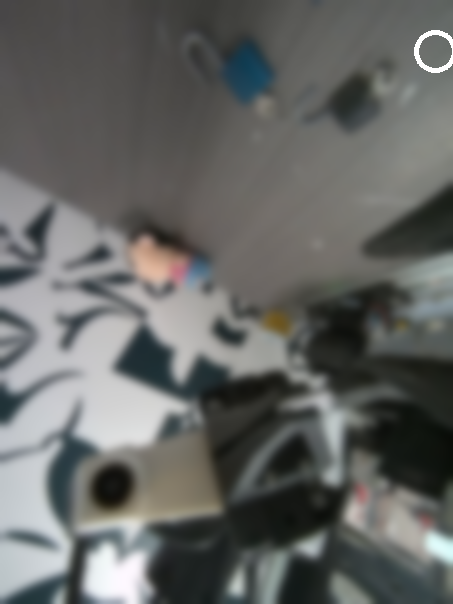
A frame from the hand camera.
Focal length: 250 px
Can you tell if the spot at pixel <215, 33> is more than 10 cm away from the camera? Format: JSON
{"value": true}
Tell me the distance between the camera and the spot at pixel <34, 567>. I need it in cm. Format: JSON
{"value_cm": 47.6}
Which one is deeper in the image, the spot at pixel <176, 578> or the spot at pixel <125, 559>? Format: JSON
{"value": "spot at pixel <125, 559>"}
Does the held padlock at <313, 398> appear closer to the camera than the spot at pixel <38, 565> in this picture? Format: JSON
{"value": true}
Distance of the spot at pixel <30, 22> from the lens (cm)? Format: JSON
{"value_cm": 28.5}
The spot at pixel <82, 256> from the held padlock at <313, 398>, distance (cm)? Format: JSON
{"value_cm": 67.9}
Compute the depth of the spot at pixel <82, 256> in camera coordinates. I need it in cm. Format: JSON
{"value_cm": 64.9}
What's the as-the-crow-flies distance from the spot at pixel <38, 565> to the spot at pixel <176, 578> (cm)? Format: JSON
{"value_cm": 52.5}
